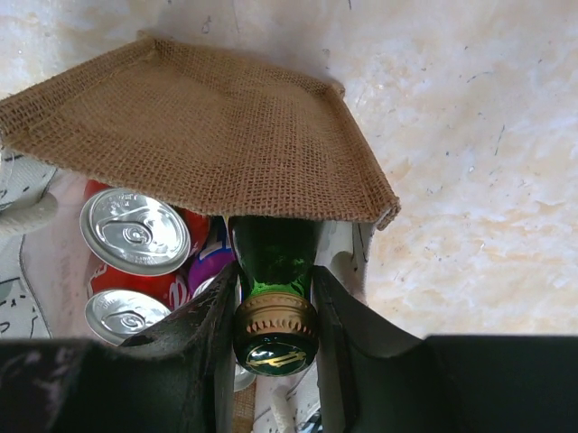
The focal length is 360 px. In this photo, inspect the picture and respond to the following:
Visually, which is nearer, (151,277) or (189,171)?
(189,171)

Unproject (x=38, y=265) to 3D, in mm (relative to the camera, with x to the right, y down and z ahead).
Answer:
(-128, 24, 179)

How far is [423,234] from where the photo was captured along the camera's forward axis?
31.8 cm

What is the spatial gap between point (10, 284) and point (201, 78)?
0.15m

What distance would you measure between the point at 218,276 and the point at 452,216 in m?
0.25

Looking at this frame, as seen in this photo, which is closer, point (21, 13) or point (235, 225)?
point (235, 225)

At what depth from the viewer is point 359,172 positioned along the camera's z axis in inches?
5.47

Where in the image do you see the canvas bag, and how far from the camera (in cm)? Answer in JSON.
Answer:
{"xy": [199, 135], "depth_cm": 14.8}

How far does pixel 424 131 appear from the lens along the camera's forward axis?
264 mm

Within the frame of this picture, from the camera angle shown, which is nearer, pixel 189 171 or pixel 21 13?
pixel 189 171

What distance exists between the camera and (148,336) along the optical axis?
7.3 centimetres

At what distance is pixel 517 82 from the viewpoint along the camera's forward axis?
24.5 cm

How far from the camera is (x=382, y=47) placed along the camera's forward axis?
0.762ft

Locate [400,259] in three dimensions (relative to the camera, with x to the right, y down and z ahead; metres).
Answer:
(0.106, 0.038, 0.335)

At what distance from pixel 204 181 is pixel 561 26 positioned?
0.833 feet

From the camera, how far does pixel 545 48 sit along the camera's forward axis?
233 mm

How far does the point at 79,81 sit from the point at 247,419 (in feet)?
0.73

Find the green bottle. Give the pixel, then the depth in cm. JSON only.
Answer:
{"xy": [274, 262], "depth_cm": 12.9}

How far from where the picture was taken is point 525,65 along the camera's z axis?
239 mm
